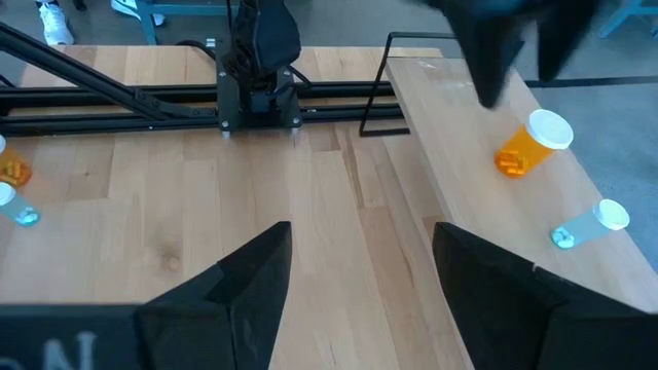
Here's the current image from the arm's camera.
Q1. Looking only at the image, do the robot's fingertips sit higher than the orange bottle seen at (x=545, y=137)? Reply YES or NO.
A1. NO

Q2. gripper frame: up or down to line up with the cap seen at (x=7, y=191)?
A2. down

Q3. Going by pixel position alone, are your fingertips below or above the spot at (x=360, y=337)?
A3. above

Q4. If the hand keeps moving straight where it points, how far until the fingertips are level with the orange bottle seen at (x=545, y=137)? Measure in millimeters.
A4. 216

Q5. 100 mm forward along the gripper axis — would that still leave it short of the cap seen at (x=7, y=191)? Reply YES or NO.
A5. YES

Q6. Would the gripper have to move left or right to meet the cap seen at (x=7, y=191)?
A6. left

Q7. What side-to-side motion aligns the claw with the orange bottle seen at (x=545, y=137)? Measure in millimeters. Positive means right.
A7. 197

